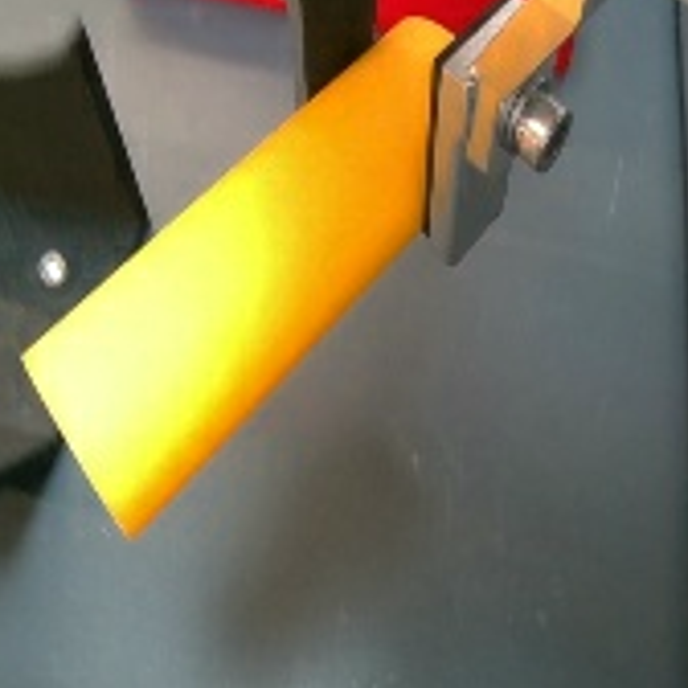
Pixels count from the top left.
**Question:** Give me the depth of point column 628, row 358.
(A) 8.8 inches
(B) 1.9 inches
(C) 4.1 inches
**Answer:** (A)

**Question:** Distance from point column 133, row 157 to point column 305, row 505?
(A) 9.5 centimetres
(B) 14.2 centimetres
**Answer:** (B)

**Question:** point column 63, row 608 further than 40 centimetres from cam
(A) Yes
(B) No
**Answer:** (B)

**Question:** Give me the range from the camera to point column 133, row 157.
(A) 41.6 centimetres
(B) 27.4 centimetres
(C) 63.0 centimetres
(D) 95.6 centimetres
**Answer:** (B)

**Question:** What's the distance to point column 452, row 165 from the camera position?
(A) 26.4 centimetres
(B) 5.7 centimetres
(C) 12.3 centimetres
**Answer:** (C)

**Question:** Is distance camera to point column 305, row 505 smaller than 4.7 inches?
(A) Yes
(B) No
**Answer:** (B)

